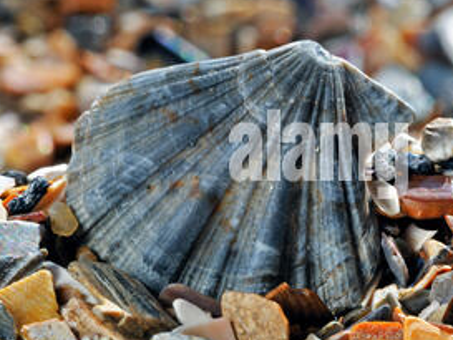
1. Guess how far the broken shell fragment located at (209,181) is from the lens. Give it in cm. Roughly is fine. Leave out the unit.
15
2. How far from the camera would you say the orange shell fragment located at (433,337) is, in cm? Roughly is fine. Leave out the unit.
14
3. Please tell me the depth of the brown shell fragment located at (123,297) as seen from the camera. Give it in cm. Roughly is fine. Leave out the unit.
15
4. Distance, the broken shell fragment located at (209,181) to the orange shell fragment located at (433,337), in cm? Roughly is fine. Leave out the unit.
3
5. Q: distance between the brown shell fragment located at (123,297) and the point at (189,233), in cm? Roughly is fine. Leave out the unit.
1
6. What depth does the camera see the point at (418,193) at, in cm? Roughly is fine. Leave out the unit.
16
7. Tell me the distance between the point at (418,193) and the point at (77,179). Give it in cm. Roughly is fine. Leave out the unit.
4
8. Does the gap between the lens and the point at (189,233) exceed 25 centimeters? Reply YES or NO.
NO
